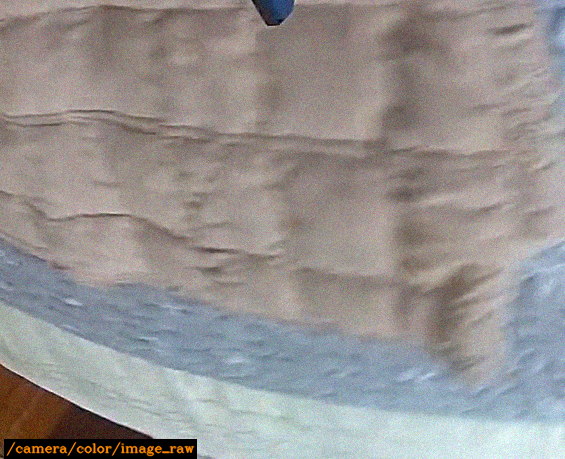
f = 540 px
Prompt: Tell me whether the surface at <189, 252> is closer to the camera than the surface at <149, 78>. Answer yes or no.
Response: No.

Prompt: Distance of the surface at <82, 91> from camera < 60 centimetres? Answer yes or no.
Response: Yes.

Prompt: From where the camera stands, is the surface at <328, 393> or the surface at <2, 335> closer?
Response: surface at <328, 393>

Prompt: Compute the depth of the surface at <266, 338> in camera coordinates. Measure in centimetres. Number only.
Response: 36.5

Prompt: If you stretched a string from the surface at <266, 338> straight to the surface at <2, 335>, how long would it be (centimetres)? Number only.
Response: 48.6

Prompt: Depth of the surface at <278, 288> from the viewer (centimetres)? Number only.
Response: 27.7

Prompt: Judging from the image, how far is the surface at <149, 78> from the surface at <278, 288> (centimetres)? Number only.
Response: 12.1

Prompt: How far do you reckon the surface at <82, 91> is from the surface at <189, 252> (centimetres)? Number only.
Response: 10.2

